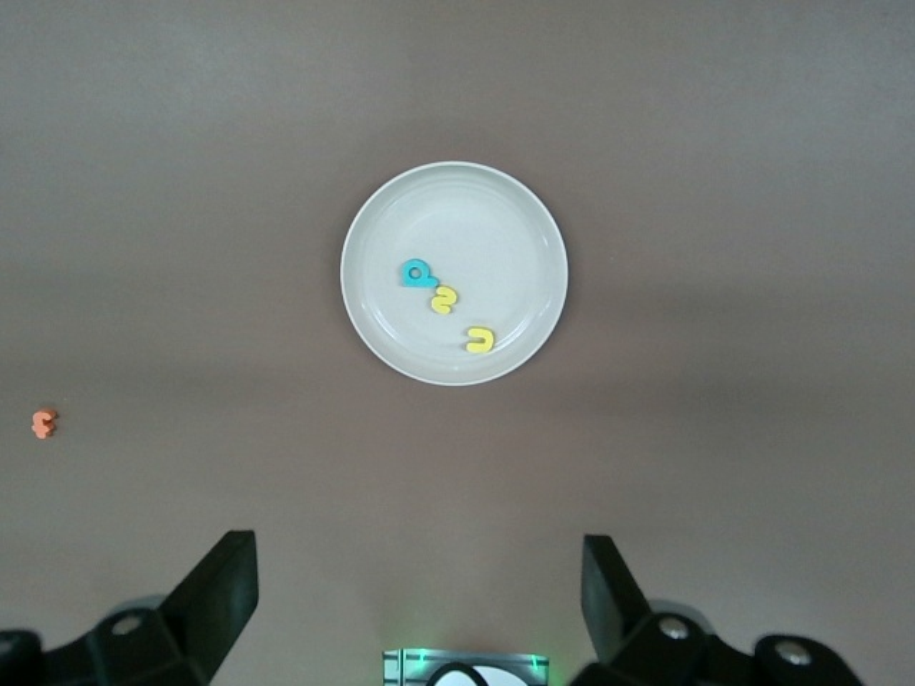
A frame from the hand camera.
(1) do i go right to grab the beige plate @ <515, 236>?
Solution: yes
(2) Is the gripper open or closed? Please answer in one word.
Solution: Open
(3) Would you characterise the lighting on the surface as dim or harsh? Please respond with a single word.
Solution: Dim
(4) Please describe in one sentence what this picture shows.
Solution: A pale round plate holding one blue and two yellow letter- or number-shaped pieces rests on a plain greyish-brown surface, with a small orange piece to the left and black gripper fingers at the lower edge.
